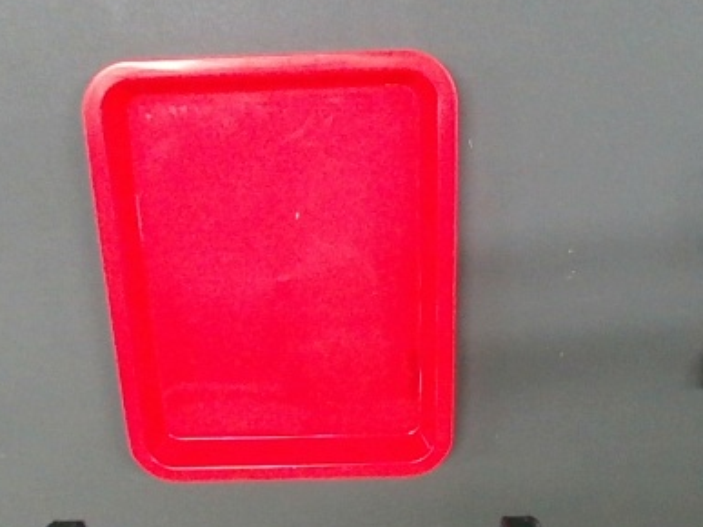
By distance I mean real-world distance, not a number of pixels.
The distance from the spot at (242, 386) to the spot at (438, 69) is 0.294 meters.
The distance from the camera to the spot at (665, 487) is 0.608 meters.
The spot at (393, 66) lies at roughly 0.493 meters from the camera.
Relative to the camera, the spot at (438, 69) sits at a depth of 0.492 meters.
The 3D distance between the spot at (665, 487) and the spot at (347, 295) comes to 0.330 meters.
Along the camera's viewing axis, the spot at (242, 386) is 0.582 meters out.
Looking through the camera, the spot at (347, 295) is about 0.562 meters away.
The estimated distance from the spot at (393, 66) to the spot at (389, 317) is 0.193 meters.
